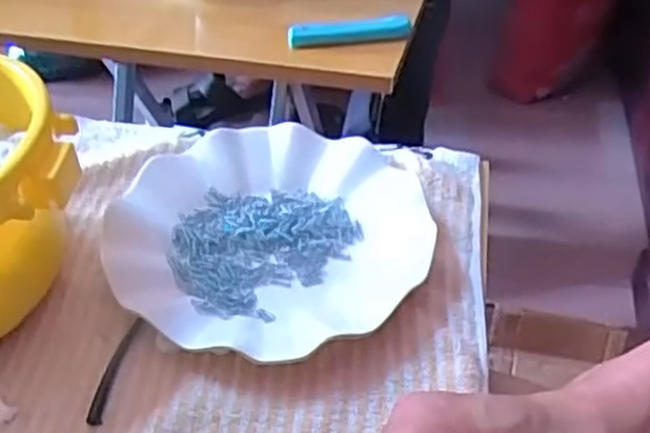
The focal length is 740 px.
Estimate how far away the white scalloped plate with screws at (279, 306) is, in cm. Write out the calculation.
Endpoints: (99, 241), (437, 241)
True size ≈ 19.9 cm
Size in pixels = 437 − 99 = 338 px
Distance = focal length × true size ÷ size in pixels = 740 × 19.9 ÷ 338 = 43.6 cm
